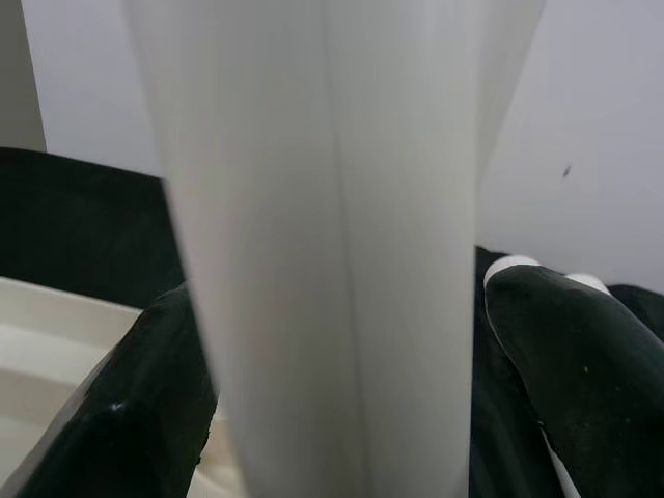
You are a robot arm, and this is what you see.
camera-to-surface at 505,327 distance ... 9 centimetres.
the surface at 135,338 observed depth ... 7 centimetres.
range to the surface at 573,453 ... 7 centimetres.
